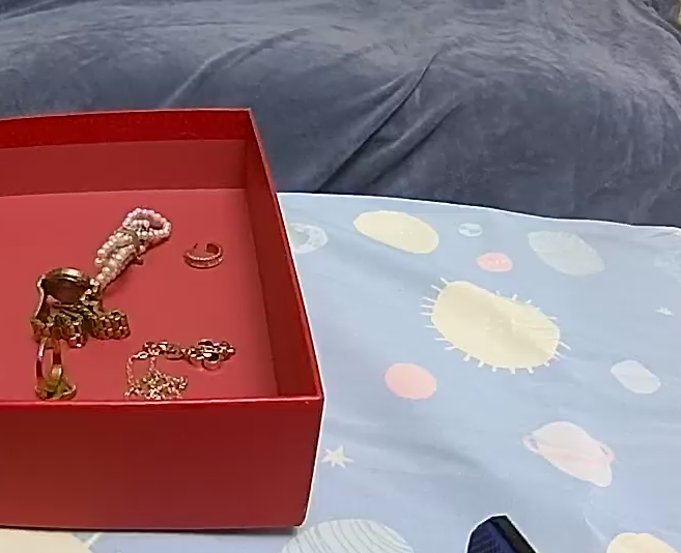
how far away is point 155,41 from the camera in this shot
~75.6 centimetres
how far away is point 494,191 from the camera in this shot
~83.3 centimetres
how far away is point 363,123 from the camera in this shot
~78.7 centimetres
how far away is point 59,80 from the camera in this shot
~71.0 centimetres
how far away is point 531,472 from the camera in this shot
~20.9 centimetres
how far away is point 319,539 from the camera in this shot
~17.7 centimetres
